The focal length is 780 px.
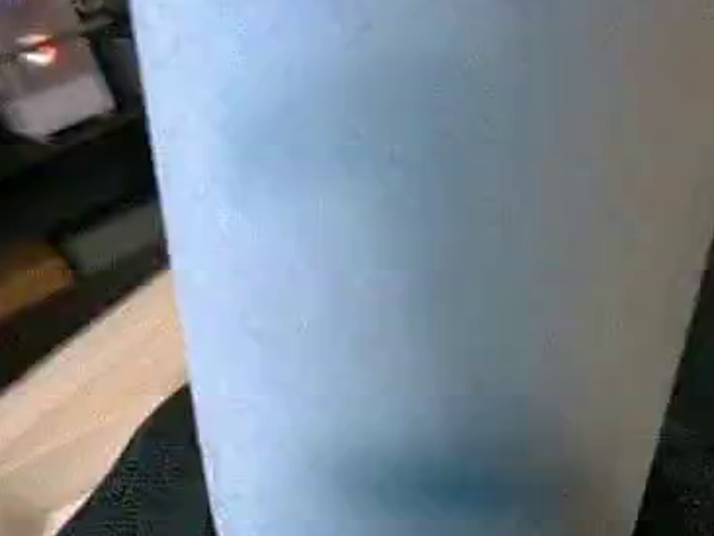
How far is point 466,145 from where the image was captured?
0.05 meters

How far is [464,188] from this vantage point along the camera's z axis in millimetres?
48

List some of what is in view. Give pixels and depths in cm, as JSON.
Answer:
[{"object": "leg", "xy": [437, 255], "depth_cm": 4.9}]

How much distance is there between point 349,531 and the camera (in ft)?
0.19

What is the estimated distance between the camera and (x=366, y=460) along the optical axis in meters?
0.06

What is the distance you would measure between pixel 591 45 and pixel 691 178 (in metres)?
0.01

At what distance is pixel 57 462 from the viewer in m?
0.41

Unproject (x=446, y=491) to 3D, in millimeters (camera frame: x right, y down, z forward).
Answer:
(7, 17, 57)

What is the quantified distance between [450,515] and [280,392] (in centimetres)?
1.6

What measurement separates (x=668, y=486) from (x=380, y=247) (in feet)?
0.15

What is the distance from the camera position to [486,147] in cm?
4.7

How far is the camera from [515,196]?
48 millimetres

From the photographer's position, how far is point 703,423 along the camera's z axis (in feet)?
1.22

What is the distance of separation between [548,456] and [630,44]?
30 millimetres

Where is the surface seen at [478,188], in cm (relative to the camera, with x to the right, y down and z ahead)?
(0.7, -0.5, 4.8)
